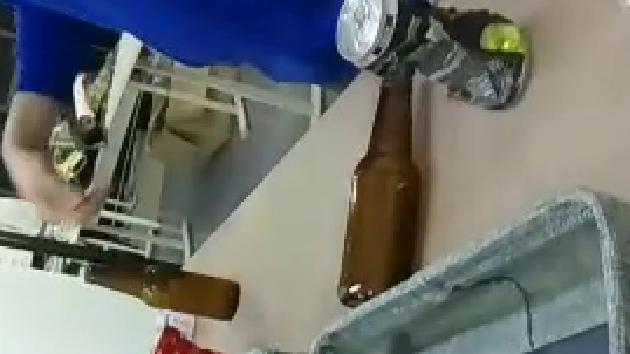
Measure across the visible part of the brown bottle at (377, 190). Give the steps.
Actual size: about 5.3 cm
Opposite edges: (353, 188), (420, 196)
Size in the image = sqrt((420 - 353)^2 + (196 - 188)^2) = 67 px
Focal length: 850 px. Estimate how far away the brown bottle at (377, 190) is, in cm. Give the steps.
Depth = focal length * actual size / size in the image = 850 * 5.3 / 67 = 67.2 cm
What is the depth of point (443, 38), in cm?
50.7
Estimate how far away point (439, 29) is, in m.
0.504
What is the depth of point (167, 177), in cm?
558.6
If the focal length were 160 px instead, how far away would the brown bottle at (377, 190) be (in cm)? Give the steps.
Depth = focal length * actual size / size in the image = 160 * 5.3 / 67 = 12.7 cm
